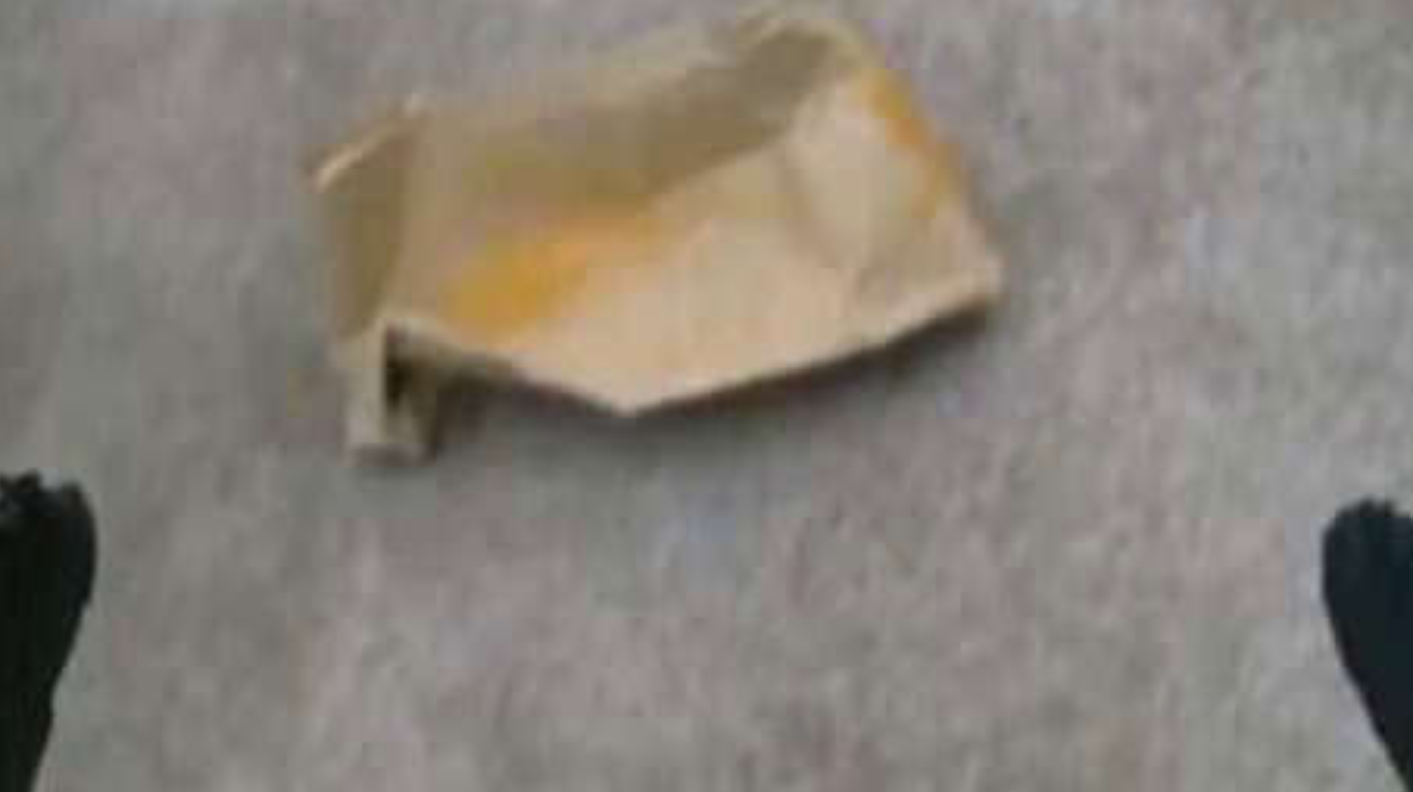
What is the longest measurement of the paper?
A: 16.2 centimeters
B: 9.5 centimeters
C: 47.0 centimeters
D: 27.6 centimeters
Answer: A: 16.2 centimeters
